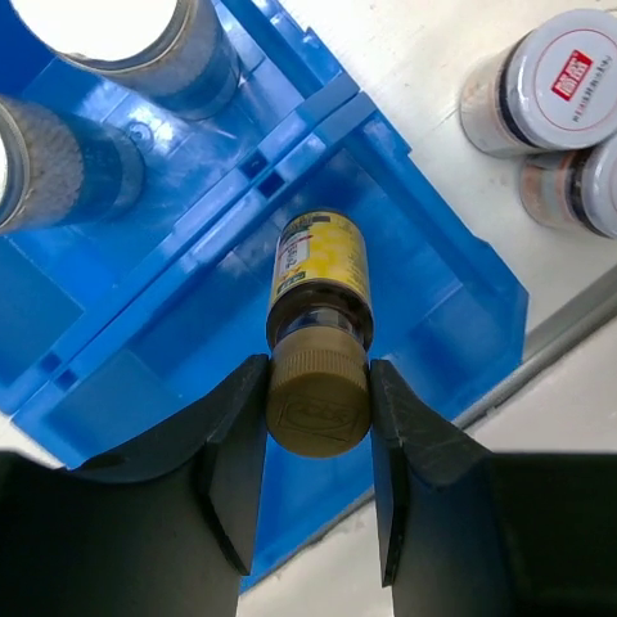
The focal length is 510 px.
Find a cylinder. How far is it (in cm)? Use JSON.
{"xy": [561, 89], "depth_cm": 23.5}
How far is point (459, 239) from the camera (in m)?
0.29
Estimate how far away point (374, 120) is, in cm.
26.9
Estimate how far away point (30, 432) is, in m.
0.24
